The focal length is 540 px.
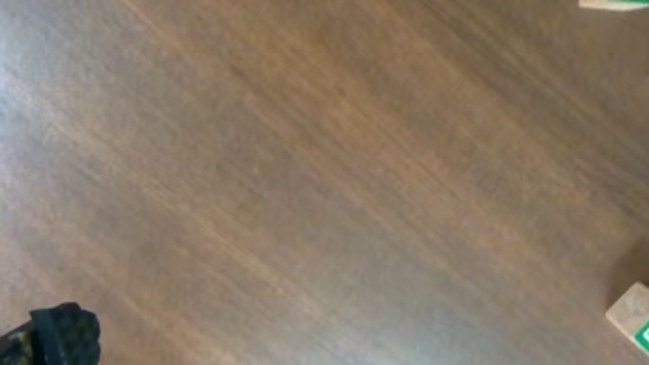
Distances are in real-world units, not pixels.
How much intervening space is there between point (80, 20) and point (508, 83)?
24.0 cm

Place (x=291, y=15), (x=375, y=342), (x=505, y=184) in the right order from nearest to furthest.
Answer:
1. (x=291, y=15)
2. (x=505, y=184)
3. (x=375, y=342)

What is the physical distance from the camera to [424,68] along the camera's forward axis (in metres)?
0.299

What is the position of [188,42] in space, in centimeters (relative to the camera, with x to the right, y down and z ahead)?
(-7.4, -7.7, 29.6)

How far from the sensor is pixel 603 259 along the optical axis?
32.4 cm

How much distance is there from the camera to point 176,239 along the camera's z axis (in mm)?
319

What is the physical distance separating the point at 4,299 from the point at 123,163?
0.348 ft

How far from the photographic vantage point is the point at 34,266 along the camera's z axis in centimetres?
32.2

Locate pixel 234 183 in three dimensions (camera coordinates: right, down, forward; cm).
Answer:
(-5.0, 0.0, 31.2)

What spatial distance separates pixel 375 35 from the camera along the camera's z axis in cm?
29.6

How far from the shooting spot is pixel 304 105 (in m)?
0.304

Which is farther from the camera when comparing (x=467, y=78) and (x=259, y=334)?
(x=259, y=334)

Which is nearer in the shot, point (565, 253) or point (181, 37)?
point (181, 37)

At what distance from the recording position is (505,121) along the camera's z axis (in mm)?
306

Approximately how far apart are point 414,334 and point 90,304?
191 millimetres

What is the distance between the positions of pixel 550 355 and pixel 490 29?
20.6cm

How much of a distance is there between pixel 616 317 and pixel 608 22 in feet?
0.590

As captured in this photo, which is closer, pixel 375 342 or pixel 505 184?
pixel 505 184

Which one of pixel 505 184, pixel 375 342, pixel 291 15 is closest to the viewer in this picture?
pixel 291 15

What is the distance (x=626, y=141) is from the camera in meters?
0.308

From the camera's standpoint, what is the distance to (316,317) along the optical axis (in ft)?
1.083

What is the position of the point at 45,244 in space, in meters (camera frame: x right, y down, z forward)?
(-0.157, 0.034, 0.320)

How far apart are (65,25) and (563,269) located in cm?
31.9
